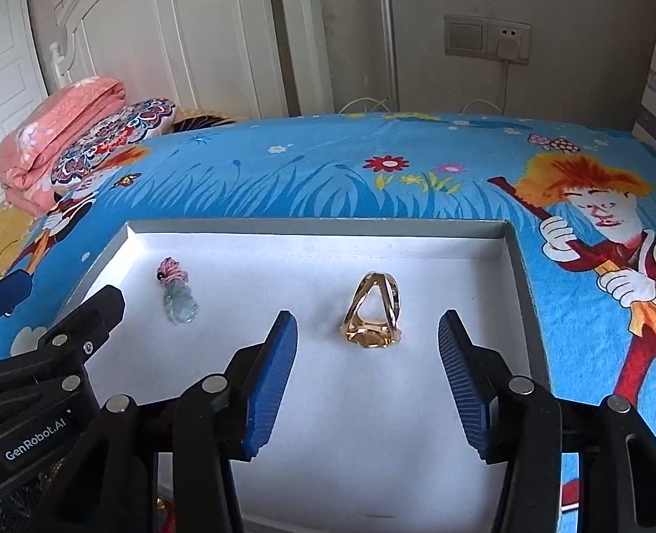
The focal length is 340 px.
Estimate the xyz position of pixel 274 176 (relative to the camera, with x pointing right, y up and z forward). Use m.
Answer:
(-0.053, 0.087, 0.321)

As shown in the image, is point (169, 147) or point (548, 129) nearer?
point (548, 129)

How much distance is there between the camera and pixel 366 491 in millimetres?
124

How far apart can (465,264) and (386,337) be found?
0.073 m

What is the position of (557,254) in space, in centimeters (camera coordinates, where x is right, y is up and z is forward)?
(15.6, 0.6, 19.5)

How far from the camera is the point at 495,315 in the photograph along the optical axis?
0.169m

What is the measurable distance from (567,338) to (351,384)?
122 millimetres

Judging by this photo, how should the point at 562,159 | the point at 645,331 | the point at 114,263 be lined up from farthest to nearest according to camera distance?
the point at 562,159
the point at 114,263
the point at 645,331

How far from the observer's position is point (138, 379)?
7.10 inches

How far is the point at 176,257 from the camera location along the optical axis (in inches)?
9.57

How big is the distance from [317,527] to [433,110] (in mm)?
747

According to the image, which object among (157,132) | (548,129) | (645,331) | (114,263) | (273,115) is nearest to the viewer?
(645,331)

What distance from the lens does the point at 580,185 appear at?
0.240 metres

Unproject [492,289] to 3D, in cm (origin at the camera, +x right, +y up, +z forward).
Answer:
(9.5, -1.5, 18.1)

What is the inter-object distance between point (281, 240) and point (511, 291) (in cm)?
14.5

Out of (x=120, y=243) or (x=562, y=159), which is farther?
(x=562, y=159)

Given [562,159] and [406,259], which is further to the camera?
[562,159]

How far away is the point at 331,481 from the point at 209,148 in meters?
0.382

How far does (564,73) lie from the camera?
46.5 centimetres

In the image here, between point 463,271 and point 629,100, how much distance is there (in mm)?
653

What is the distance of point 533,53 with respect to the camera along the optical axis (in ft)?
1.549

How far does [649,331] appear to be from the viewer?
0.136m

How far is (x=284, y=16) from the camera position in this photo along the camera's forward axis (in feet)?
2.017
